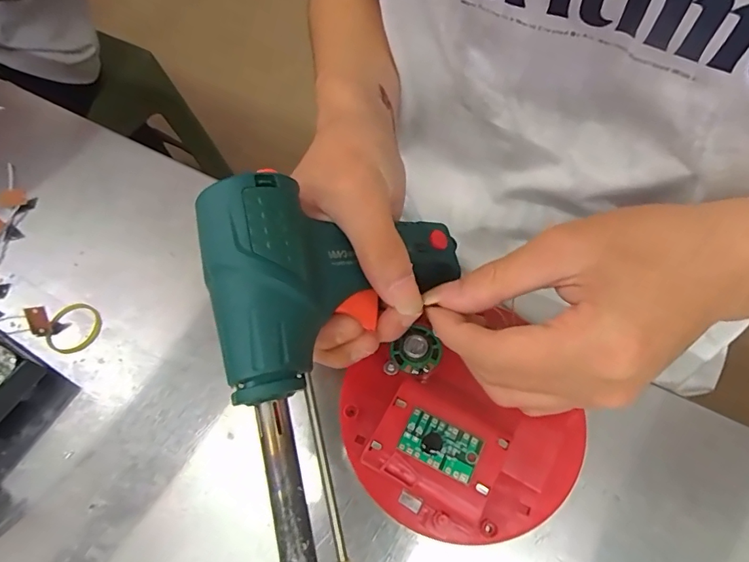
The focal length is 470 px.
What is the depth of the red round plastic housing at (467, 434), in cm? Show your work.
Endpoints: (344, 374), (563, 501)
True size: about 13.0 cm
Size in pixels = sqrt((563 - 344)^2 + (501 - 374)^2) = 253 px
Depth = focal length * true size / size in pixels = 470 * 13.0 / 253 = 24.2 cm
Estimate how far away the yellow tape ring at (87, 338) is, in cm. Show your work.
Endpoints: (50, 328), (102, 328)
True size: about 3.2 cm
Size in pixels = 102 - 50 = 52 px
Depth = focal length * true size / size in pixels = 470 * 3.2 / 52 = 28.9 cm
